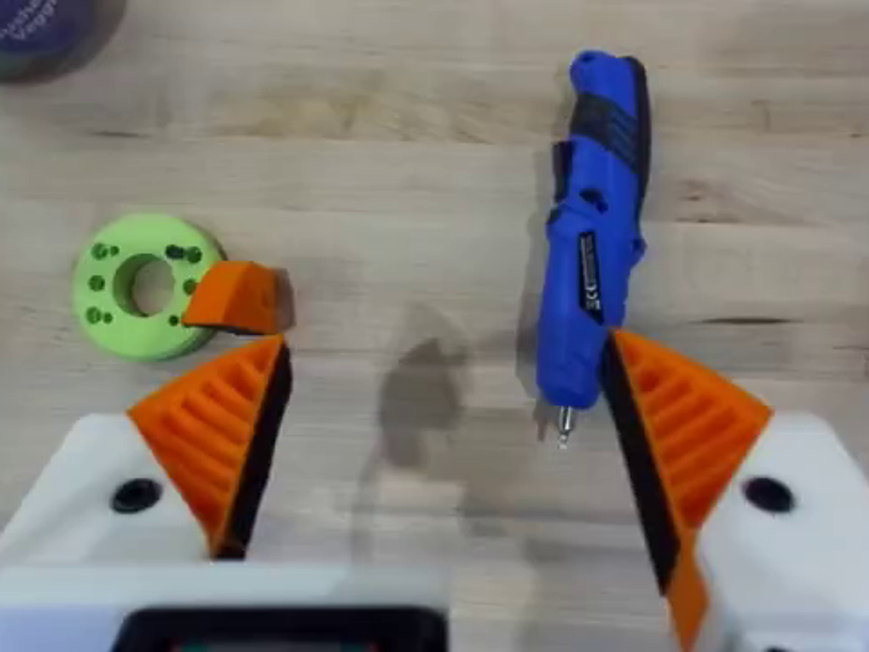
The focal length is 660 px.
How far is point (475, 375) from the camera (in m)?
0.396
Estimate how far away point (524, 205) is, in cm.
40.4
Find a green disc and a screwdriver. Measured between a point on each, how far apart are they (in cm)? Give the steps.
Green disc: pixel (143, 238), depth ≈ 39.2 cm
Screwdriver: pixel (601, 154), depth ≈ 36.7 cm
Gap across the image ≈ 26.8 cm
Depth gap = 39.2 - 36.7 = 2.5 cm
Total distance = sqrt(gap across the image^2 + depth gap^2) = sqrt(26.8^2 + 2.5^2) = 26.9 cm
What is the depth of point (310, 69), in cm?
41.9
